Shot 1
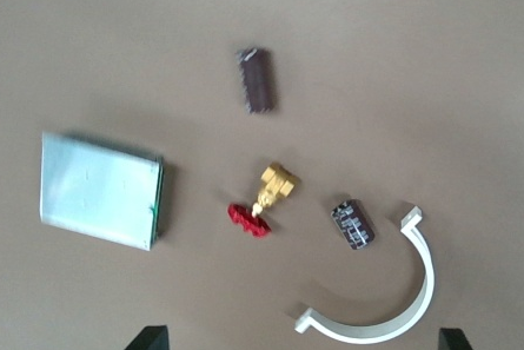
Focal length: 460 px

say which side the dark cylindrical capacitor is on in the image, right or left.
right

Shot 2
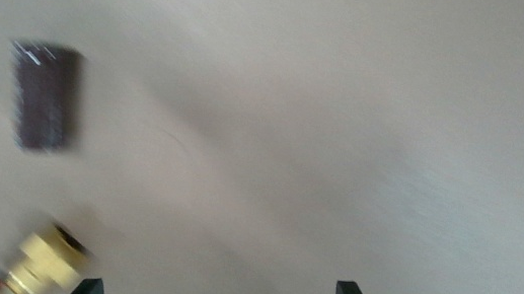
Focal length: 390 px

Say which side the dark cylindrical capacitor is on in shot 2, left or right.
left

